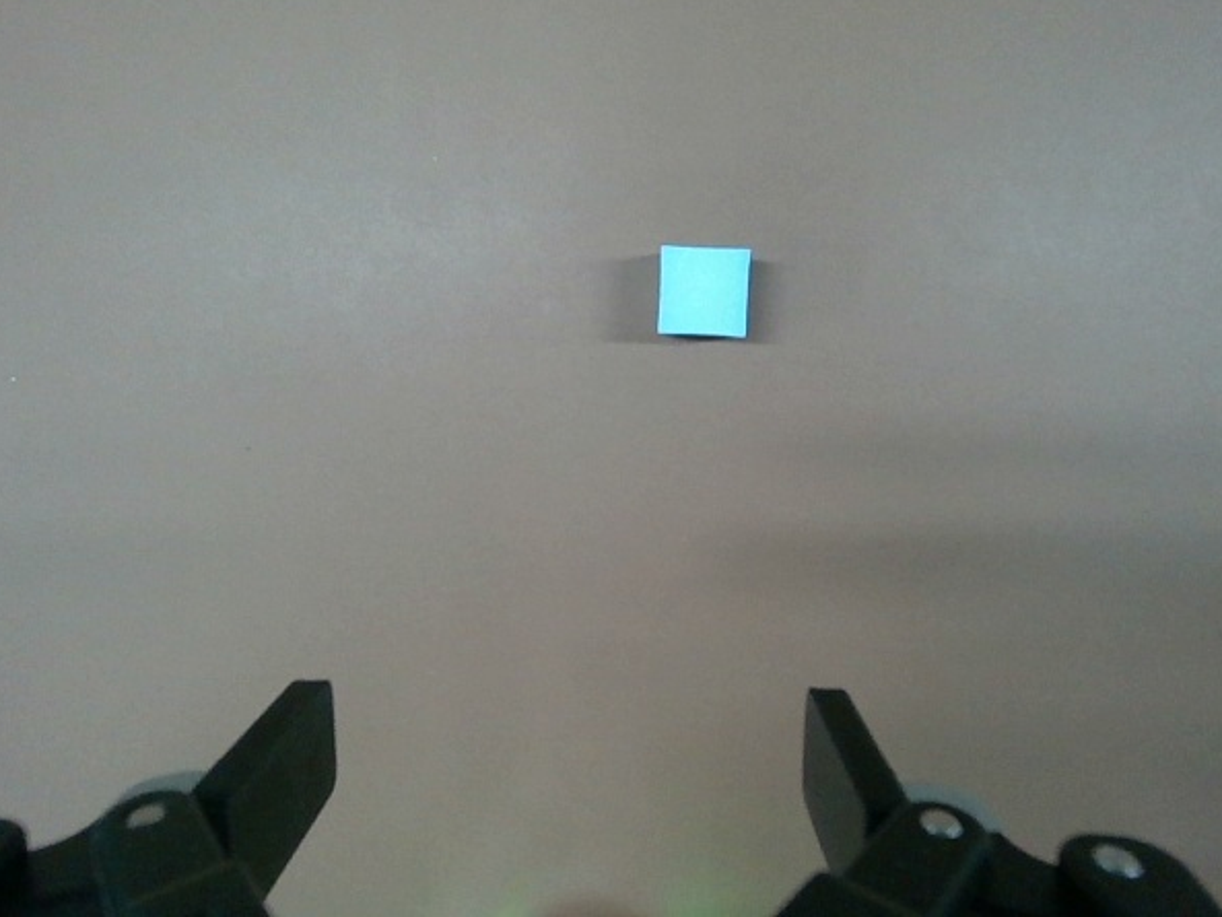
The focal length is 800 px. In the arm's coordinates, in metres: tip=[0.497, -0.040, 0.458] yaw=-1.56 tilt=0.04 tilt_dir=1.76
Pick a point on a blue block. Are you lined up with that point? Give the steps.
Blue block: at (703, 279)
Going straight down, the gripper lands at: (634, 454)
Gap right in the image: about 0.051 m
Gap up in the image: about 0.128 m
Image right, in the arm's axes = (cos(yaw), sin(yaw)) = (cos(-1.56), sin(-1.56)) = (0.011, -1.000)
Image up, in the arm's axes = (-sin(yaw), cos(yaw)) = (1.000, 0.011)
Move = gap right * image right + gap up * image up = 0.051 * (0.011, -1.000) + 0.128 * (1.000, 0.011) = (0.129, -0.050) m
Goal = tip + move = (0.497, -0.040) + (0.129, -0.050) = (0.626, -0.090) m
Distance to move = sqrt(0.129^2 + (-0.050)^2) = 0.138 m
Lined up (within 0.02 m)? 0.138 >= 0.02, so no
